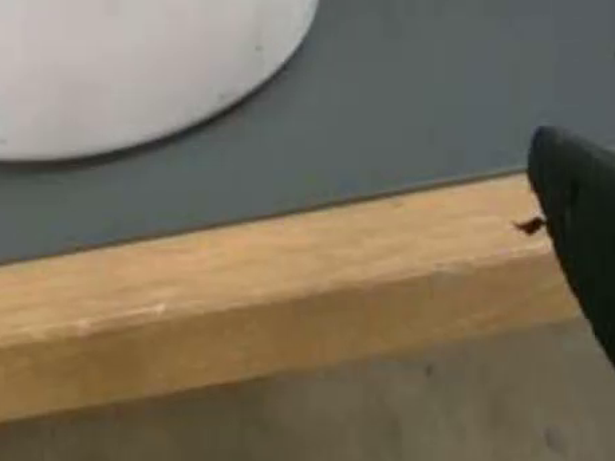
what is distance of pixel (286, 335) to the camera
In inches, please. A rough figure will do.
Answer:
7 inches
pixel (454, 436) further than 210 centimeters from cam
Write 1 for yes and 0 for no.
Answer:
0
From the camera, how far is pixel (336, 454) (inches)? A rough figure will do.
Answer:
41 inches
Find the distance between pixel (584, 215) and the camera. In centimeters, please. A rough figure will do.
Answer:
11 centimeters
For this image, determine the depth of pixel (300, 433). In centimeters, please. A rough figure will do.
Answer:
107 centimeters
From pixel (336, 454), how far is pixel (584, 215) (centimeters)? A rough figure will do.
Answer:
97 centimeters
